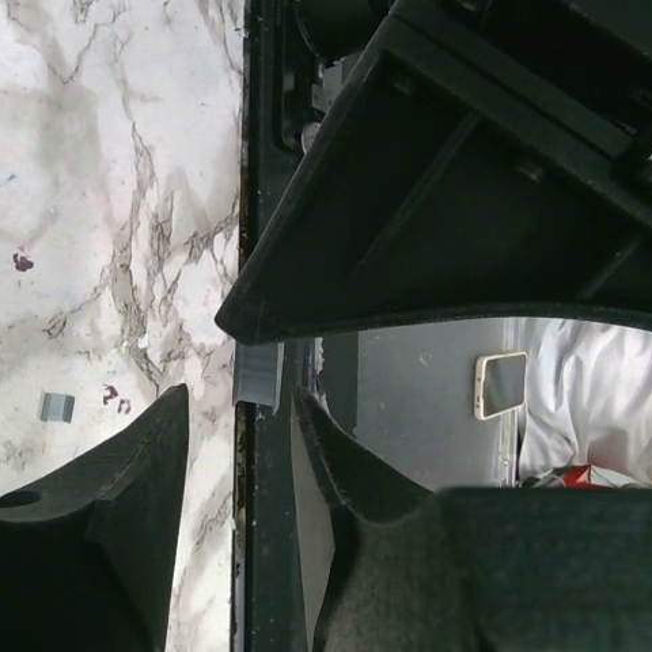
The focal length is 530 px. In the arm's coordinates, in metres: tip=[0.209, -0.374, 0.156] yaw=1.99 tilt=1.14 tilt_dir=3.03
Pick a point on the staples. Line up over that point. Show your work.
Staples: at (260, 375)
Spot straight below the gripper: (25, 378)
Gap right in the picture ≈ 0.004 m
Gap up in the picture ≈ 0.007 m
Picture right, in the arm's axes = (cos(yaw), sin(yaw)) = (cos(1.99), sin(1.99)) = (-0.407, 0.913)
Picture up, in the arm's axes = (-sin(yaw), cos(yaw)) = (-0.913, -0.407)
Move = gap right × picture right + gap up × picture up = 0.004 × (-0.407, 0.913) + 0.007 × (-0.913, -0.407) = (-0.008, 0.001) m
Target = tip + move = (0.209, -0.374) + (-0.008, 0.001) = (0.201, -0.373) m
Distance to move = √((-0.008)² + 0.001²) = 0.008 m
Lined up to begin with (within 0.02 m)? 0.008 < 0.02, so yes
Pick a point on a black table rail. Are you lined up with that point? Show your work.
Black table rail: at (265, 542)
Spot straight below the gripper: (25, 378)
Gap right in the picture ≈ 0.173 m
Gap up in the picture ≈ -0.124 m
Picture right, in the arm's axes = (cos(yaw), sin(yaw)) = (cos(1.99), sin(1.99)) = (-0.407, 0.913)
Picture up, in the arm's axes = (-sin(yaw), cos(yaw)) = (-0.913, -0.407)
Move = gap right × picture right + gap up × picture up = 0.173 × (-0.407, 0.913) + (-0.124) × (-0.913, -0.407) = (0.043, 0.208) m
Target = tip + move = (0.209, -0.374) + (0.043, 0.208) = (0.252, -0.166) m
Distance to move = √(0.043² + 0.208²) = 0.212 m
Lined up (within 0.02 m)? 0.212 ≥ 0.02, so no
